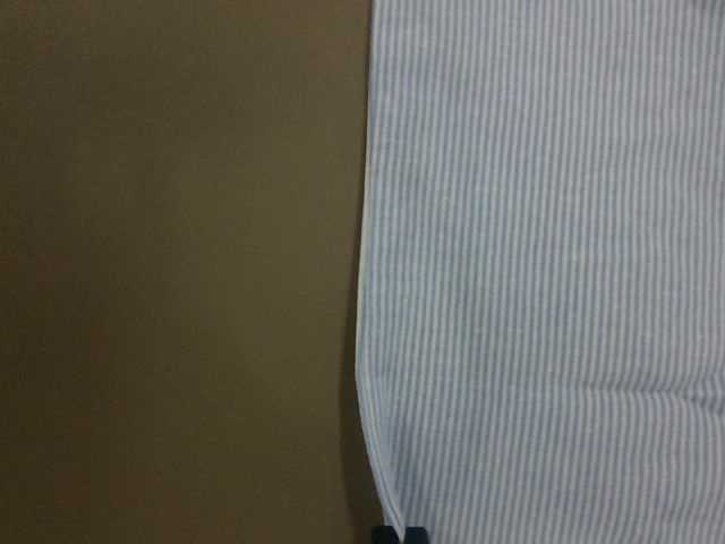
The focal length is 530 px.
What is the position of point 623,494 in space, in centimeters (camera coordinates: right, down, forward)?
(7.9, 6.7, 15.9)

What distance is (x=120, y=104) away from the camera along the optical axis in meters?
0.165

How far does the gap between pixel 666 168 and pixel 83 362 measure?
0.623 ft

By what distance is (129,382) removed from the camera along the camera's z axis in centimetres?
16.0

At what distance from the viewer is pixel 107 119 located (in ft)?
0.539

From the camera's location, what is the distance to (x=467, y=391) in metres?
0.161

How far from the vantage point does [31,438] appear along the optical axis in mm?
159

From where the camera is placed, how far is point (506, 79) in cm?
16.6

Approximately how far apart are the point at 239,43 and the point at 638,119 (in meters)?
0.128

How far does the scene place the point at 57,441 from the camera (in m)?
0.159

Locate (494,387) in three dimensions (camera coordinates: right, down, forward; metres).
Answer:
(0.040, 0.034, 0.161)

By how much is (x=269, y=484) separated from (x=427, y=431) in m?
0.050

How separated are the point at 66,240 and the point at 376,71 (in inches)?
4.31

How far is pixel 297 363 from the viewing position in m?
0.160

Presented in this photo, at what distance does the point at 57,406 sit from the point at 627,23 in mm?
213

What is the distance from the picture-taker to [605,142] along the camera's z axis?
16.5cm

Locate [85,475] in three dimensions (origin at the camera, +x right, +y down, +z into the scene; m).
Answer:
(-0.084, 0.060, 0.158)

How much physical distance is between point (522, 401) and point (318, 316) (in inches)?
2.65
